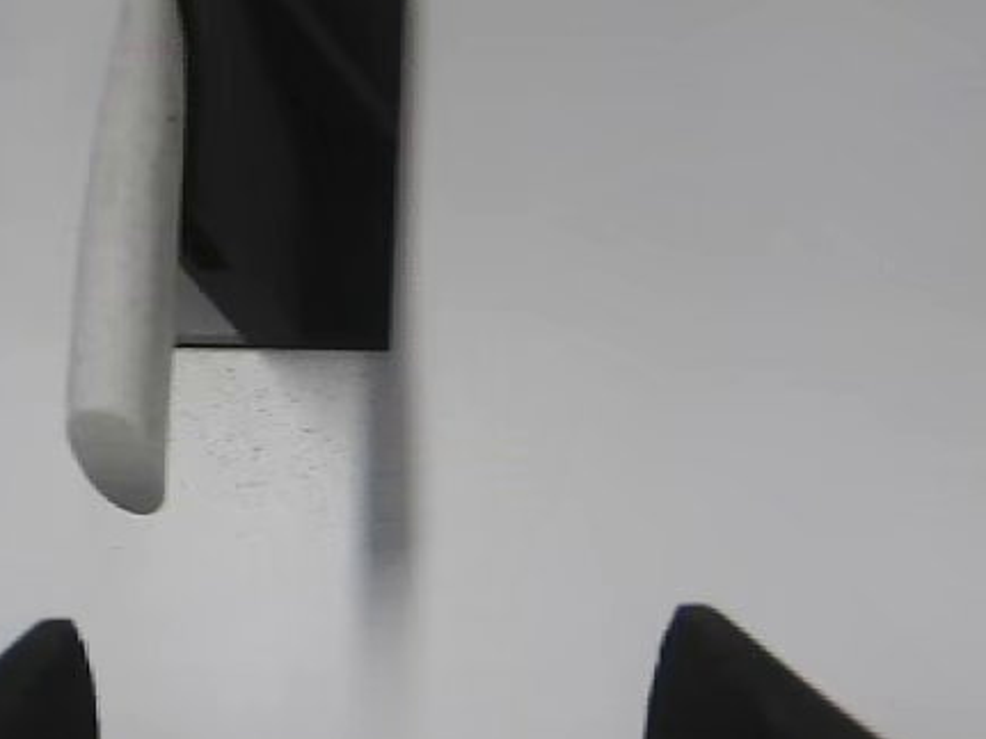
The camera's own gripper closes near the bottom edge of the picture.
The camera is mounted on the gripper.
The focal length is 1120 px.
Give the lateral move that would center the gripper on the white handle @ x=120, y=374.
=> Best guess: 5.1 centimeters to the left.
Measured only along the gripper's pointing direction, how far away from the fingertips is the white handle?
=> It's 12.2 centimeters.
